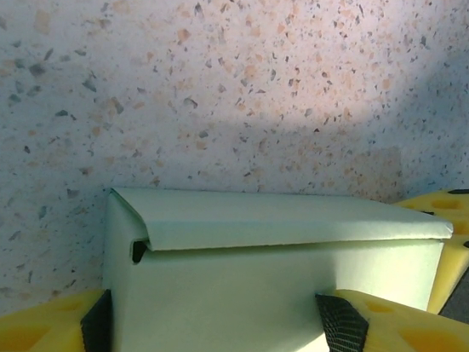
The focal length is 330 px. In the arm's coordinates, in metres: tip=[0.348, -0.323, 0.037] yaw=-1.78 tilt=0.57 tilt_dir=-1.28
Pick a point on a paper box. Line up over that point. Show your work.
Paper box: at (214, 274)
Going straight down, the gripper lands at: (223, 306)
Gap right in the image ~ -0.009 m
Gap up in the image ~ 0.018 m
Image right, in the arm's axes = (cos(yaw), sin(yaw)) = (cos(-1.78), sin(-1.78)) = (-0.208, -0.978)
Image up, in the arm's axes = (-sin(yaw), cos(yaw)) = (0.978, -0.208)
Move = gap right * image right + gap up * image up = -0.009 * (-0.208, -0.978) + 0.018 * (0.978, -0.208) = (0.019, 0.005) m
New position = tip + move = (0.348, -0.323) + (0.019, 0.005) = (0.367, -0.318) m
Distance to move = sqrt(0.019**2 + 0.005**2) = 0.01965 m
Already lined up (within 0.02 m)? 0.01965 < 0.02, so yes
